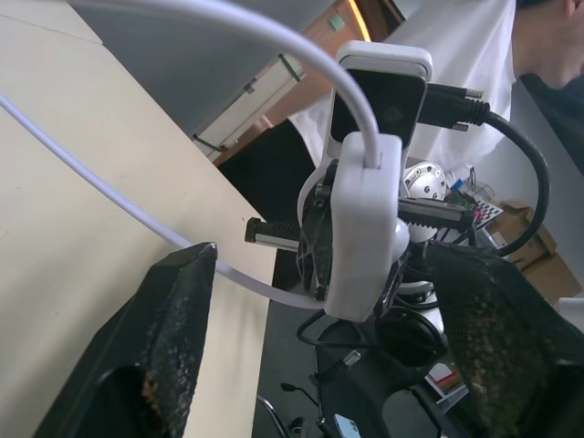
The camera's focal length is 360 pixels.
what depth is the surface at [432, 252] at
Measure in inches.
Approximately 3.5 inches.
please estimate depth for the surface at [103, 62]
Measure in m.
0.521 meters.
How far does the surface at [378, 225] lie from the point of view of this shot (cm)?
It's roughly 8.4 centimeters from the lens.
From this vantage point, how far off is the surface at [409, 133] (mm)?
Its depth is about 163 millimeters.
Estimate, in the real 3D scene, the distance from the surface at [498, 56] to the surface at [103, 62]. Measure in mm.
Close to 789 millimeters.
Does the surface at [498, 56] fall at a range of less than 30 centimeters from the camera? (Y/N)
N.
